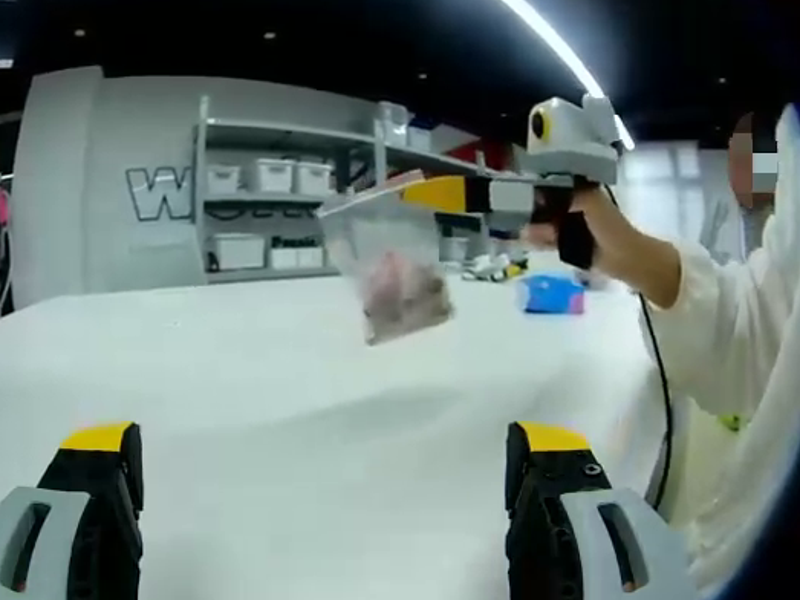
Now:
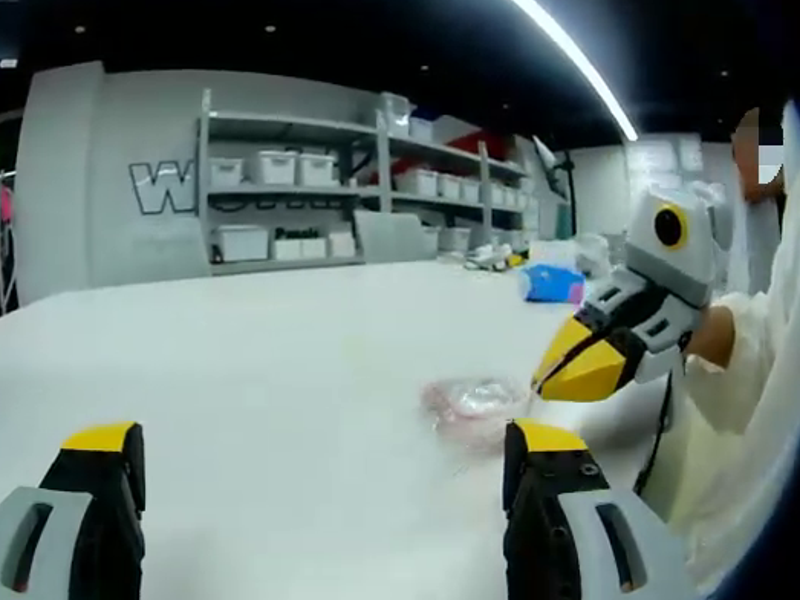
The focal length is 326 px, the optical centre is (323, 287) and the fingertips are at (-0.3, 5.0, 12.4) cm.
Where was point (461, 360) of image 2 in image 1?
[461, 369]
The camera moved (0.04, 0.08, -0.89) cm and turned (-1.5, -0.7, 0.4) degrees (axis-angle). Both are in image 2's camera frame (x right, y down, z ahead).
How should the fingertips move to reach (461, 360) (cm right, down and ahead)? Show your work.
Same point in image 1: (461, 369)
Lens distortion: small
Without the rotation = (461, 369) rotated by (1.5, 0.7, -0.4) degrees = (465, 359)
Shift in x = 465 - 461 = 4 px, too small to triangulate
Estimated depth: about 29.9 cm
Right of the camera: about 13.8 cm
Down from the camera: about 7.3 cm
From the fingertips = (right, down, depth) - fingertips = (13.8, 7.3, 29.9) - (-0.3, 5.0, 12.4) = (14.1, 2.3, 17.5) cm
Between the fingers? no
